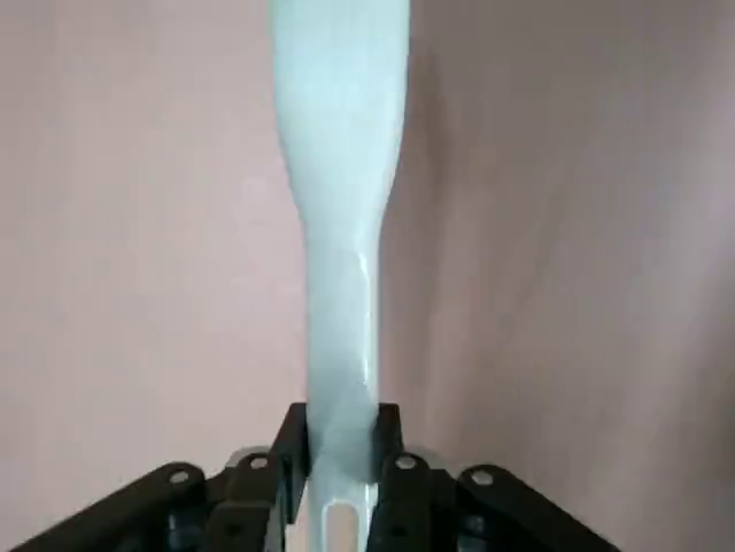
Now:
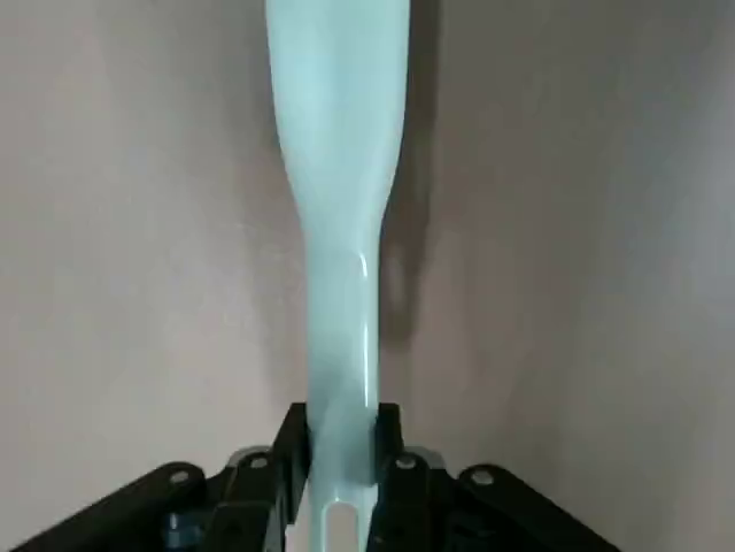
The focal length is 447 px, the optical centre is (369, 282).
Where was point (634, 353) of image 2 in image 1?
[536, 365]
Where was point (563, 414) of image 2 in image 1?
[489, 403]
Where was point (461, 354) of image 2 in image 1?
[422, 357]
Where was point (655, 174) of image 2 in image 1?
[547, 254]
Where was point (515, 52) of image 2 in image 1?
[463, 179]
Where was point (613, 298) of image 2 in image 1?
[522, 328]
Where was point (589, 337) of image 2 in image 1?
[507, 352]
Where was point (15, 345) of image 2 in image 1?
[130, 327]
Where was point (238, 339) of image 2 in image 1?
[277, 335]
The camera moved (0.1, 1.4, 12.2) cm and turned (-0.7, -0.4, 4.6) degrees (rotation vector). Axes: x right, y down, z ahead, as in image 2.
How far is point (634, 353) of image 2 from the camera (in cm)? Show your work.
Same point in image 1: (536, 365)
Lens distortion: small
Corrected for the turn = (536, 365) rotated by (0.7, 0.4, -4.6) degrees = (545, 346)
Disparity in x = 545 - 634 = -89 px
Pixels from centre = 545 - 369 = 176 px
Depth = (focal length × move right - pixels from centre × move ahead) / disparity = (447 × 0.1 - 176 × 12.2) / (-89) = (44.7 - 2147.2) / (-89) = -2102.5 / (-89) = 23.6 cm
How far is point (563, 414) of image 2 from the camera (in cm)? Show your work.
Same point in image 1: (489, 403)
Lens distortion: small
Corrected for the turn = (489, 403) rotated by (0.7, 0.4, -4.6) degrees = (501, 387)
Disparity in x = 501 - 563 = -62 px
Pixels from centre = 501 - 369 = 132 px
Depth = (focal length × move right - pixels from centre × move ahead) / disparity = (447 × 0.1 - 132 × 12.2) / (-62) = (44.7 - 1610.4) / (-62) = -1565.7 / (-62) = 25.3 cm
